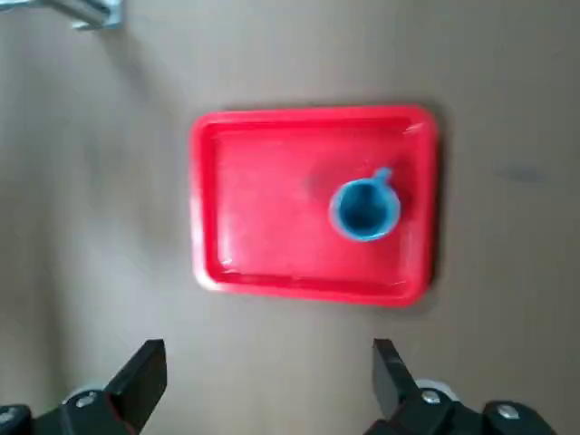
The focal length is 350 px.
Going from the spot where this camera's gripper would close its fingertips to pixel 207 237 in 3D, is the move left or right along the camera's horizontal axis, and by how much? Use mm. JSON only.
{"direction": "left", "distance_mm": 119}

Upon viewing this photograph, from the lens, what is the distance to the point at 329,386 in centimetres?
54.9

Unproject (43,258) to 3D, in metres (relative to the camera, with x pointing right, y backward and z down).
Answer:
(-0.461, -0.647, 0.074)

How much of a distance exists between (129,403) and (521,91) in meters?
0.509

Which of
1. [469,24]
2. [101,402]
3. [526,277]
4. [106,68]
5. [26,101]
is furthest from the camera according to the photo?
[26,101]

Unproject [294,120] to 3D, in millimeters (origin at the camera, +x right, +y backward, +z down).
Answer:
(4, -474, -132)

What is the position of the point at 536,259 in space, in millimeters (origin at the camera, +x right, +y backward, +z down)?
(319, -453, 53)

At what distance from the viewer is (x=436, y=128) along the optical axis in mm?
457

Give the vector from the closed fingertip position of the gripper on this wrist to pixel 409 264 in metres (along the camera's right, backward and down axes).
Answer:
(0.170, -0.326, 0.007)

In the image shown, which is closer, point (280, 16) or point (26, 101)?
point (280, 16)

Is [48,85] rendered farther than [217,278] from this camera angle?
Yes

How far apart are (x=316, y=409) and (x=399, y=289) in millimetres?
246

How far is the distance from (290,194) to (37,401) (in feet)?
2.229

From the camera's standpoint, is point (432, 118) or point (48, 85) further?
point (48, 85)

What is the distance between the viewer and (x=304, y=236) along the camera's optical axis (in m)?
0.521

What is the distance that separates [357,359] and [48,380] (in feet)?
2.006

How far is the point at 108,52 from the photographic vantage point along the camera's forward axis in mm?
553

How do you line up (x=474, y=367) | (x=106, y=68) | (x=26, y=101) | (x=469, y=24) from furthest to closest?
(x=26, y=101) > (x=106, y=68) > (x=474, y=367) > (x=469, y=24)

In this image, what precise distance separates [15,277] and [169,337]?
338 mm

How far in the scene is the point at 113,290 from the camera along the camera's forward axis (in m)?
0.619

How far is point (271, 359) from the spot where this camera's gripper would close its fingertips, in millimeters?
446

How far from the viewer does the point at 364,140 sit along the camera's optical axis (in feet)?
1.572

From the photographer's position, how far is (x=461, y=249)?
473 mm

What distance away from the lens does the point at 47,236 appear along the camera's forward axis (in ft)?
2.087

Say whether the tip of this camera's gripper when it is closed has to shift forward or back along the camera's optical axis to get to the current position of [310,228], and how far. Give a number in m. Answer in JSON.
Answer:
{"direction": "forward", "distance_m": 0.361}

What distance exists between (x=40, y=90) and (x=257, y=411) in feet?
2.164

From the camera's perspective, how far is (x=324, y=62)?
18.78 inches
